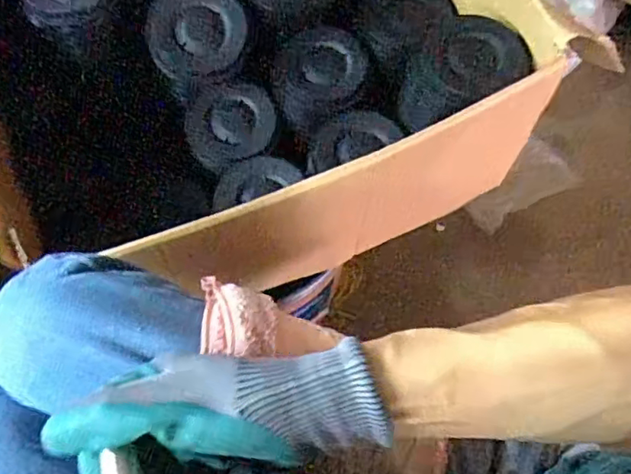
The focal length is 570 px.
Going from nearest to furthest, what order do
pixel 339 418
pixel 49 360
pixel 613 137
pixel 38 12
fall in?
pixel 339 418 → pixel 49 360 → pixel 38 12 → pixel 613 137

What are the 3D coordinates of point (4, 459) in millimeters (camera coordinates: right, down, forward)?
(-188, 134, 332)

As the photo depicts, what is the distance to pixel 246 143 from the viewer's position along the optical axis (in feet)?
2.400

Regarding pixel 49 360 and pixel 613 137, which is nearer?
pixel 49 360

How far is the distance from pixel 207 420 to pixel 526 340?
0.164m

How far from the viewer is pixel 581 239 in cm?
155.7

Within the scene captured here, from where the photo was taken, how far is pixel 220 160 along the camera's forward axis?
736 millimetres

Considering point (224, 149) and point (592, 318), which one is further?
point (224, 149)

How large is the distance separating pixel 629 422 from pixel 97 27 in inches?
25.53

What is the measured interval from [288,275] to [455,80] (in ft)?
0.979

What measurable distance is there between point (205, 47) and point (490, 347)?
0.543 meters

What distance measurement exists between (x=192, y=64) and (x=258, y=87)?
8.5 cm

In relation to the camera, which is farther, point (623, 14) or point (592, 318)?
point (623, 14)

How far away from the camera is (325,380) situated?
11.19 inches

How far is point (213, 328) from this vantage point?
1.169 ft

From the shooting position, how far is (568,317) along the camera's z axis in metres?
0.305

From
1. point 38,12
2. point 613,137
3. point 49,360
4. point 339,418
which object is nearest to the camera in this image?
point 339,418

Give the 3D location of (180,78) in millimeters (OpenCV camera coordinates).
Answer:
(-168, -197, 704)

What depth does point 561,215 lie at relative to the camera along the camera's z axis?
155.6 centimetres

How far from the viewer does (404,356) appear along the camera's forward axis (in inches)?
11.70

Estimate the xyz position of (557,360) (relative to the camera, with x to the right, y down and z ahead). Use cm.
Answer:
(12.1, 6.2, 29.7)

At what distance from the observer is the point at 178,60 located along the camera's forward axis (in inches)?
27.39

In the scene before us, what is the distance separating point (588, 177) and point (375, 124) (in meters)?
1.058
